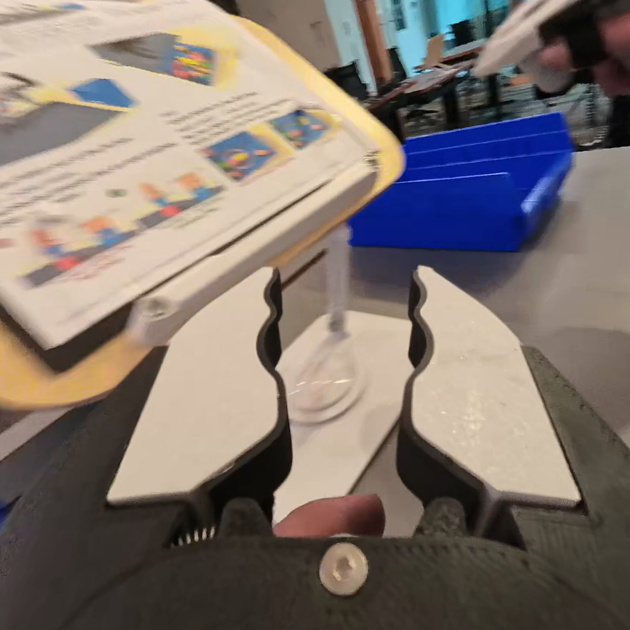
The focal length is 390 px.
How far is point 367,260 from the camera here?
0.556 metres

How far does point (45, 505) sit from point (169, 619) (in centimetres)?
3.0

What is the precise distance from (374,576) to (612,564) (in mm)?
33

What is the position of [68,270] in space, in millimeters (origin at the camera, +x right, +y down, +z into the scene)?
(-128, -24, 215)

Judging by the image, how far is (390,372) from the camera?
0.351m

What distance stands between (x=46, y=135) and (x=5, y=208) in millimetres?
58

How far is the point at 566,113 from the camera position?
2.949 meters

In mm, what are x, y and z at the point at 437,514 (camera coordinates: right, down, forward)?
(19, 30, 58)

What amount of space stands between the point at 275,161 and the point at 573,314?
287mm

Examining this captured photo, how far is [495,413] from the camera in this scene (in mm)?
72

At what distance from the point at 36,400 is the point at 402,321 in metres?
0.311

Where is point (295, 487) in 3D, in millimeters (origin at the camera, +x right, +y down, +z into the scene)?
(-12, 127, 293)

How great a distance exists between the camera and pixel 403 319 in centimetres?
41.4

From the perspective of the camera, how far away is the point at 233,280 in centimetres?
22.4

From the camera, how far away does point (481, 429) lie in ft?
0.228

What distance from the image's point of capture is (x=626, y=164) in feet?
1.669

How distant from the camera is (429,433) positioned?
7.0cm

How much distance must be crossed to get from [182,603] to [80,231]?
225mm
